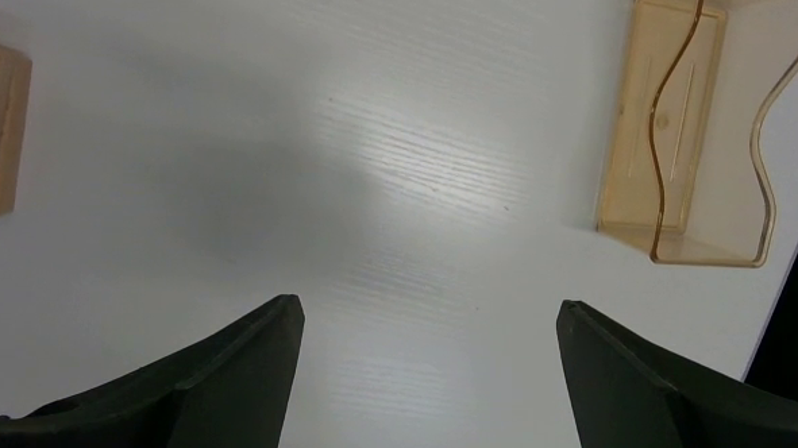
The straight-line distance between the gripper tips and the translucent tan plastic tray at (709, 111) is 293 mm.
